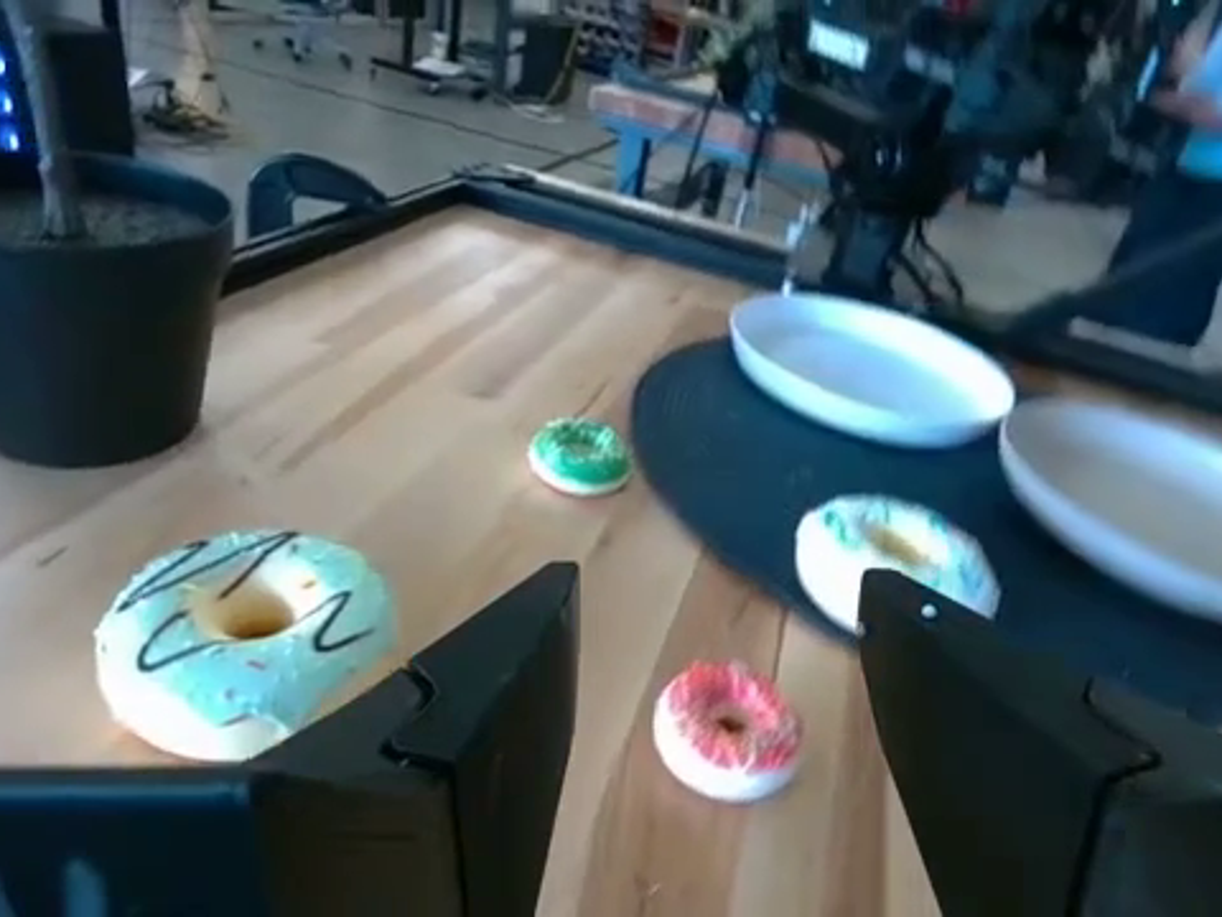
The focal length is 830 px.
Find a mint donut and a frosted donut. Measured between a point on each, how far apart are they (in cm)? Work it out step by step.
Mint donut: at (581, 459), depth ≈ 38.9 cm
Frosted donut: at (253, 620), depth ≈ 25.6 cm
Difference in the image plane ≈ 10.3 cm
Depth difference = 38.9 - 25.6 = 13.3 cm
Total distance = √(difference in the image plane² + depth difference²) = √(10.3² + 13.3²) = 16.8 cm
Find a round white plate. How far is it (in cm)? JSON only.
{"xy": [1213, 533], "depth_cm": 47.2}
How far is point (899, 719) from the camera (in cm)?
9.3
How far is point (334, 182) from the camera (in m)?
0.610
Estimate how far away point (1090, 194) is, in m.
0.526
